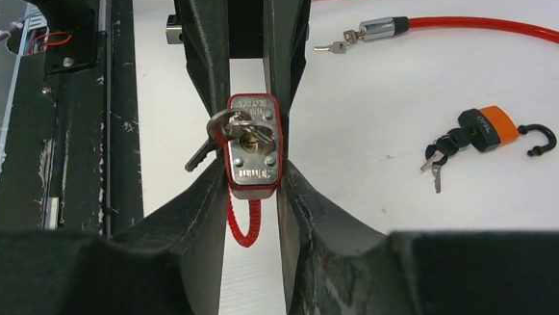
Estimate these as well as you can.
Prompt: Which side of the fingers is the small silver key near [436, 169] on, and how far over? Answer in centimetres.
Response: Right 18.7 cm.

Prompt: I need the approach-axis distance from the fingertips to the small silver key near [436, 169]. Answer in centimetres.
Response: 12.9 cm.

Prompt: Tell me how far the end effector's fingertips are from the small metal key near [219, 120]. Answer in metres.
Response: 0.039 m.

